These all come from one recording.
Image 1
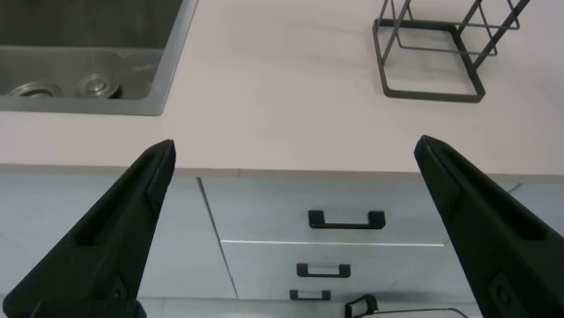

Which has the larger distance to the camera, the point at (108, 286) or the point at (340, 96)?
the point at (340, 96)
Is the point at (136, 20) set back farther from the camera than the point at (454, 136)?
yes
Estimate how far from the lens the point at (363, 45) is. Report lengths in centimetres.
47.7 centimeters
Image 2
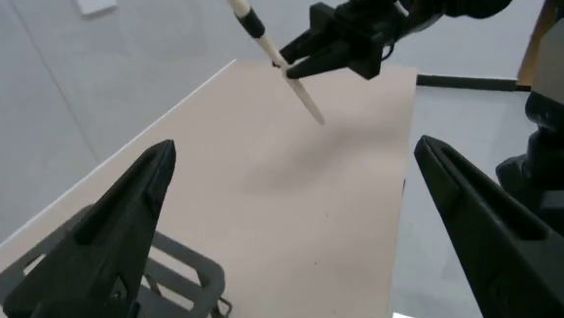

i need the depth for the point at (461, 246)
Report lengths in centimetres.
10.2 centimeters
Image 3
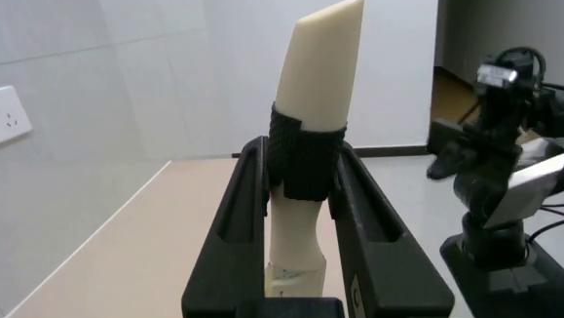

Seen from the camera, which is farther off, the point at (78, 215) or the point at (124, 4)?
the point at (124, 4)
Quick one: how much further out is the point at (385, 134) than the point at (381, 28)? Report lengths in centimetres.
31.6 centimeters
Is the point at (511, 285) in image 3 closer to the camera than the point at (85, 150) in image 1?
no
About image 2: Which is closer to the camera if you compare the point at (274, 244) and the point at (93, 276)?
the point at (93, 276)
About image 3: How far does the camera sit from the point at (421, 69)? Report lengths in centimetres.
221.2 centimeters
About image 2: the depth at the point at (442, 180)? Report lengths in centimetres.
11.2 centimeters
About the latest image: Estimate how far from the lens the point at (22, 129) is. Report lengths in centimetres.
57.7 centimeters
